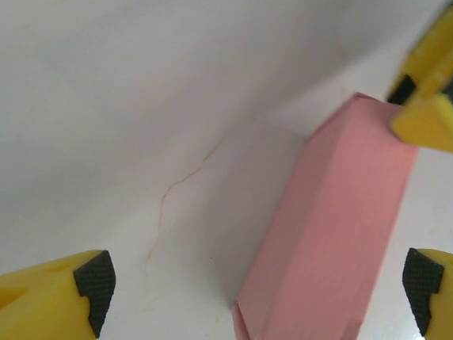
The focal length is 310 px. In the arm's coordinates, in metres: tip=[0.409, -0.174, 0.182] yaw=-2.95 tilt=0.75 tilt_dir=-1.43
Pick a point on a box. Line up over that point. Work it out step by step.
Box: pixel (333, 237)
Going straight down, the gripper lands at: (249, 253)
Gap right in the image ≈ 0.038 m
Gap up in the image ≈ 0.009 m
Image right, in the arm's axes = (cos(yaw), sin(yaw)) = (cos(-2.95), sin(-2.95)) = (-0.982, -0.190)
Image up, in the arm's axes = (-sin(yaw), cos(yaw)) = (0.190, -0.982)
Move = gap right × image right + gap up × image up = 0.038 × (-0.982, -0.190) + 0.009 × (0.190, -0.982) = (-0.036, -0.016) m
New position = tip + move = (0.409, -0.174) + (-0.036, -0.016) = (0.373, -0.190) m
Length of the move = √((-0.036)² + (-0.016)²) = 0.039 m
Lined up before the move (within 0.02 m)? 0.039 ≥ 0.02, so no
